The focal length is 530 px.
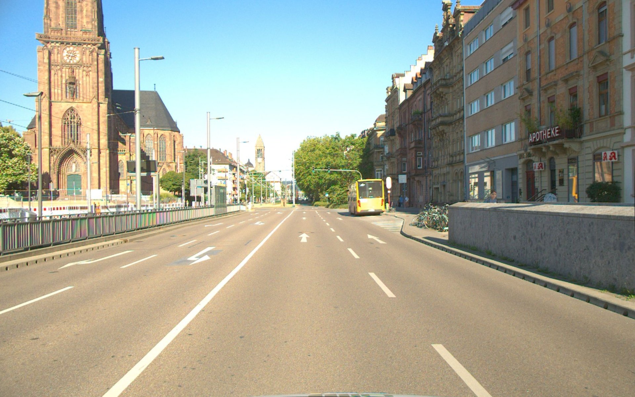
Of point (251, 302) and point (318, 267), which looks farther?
point (318, 267)

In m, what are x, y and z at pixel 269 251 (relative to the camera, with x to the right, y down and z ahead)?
(-1.64, 1.64, 16.39)

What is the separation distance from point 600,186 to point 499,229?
634 inches

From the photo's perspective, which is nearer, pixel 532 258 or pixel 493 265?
pixel 532 258

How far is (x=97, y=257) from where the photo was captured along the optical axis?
16.4m

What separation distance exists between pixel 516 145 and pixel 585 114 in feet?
33.9

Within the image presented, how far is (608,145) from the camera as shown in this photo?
93.0ft

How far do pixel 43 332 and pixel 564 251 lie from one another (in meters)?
9.14

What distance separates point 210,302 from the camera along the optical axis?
324 inches

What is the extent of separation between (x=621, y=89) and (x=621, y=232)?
22.0 metres

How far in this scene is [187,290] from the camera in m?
9.46

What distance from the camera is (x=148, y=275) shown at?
38.3 feet

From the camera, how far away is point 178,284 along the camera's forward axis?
10266mm

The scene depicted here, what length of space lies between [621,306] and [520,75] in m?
34.9

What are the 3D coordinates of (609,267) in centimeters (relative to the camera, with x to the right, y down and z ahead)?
(483, 115, 899)

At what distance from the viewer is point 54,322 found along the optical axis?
7259 millimetres

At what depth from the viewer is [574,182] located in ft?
107

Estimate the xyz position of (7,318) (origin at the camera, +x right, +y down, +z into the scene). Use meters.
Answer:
(-4.47, 1.67, 7.58)

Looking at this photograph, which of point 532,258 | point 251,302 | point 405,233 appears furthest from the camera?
point 405,233

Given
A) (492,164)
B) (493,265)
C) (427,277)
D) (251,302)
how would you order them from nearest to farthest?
(251,302) → (427,277) → (493,265) → (492,164)

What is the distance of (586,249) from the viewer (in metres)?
9.74

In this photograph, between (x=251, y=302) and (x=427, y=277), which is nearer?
(x=251, y=302)

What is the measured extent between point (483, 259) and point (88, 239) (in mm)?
14347
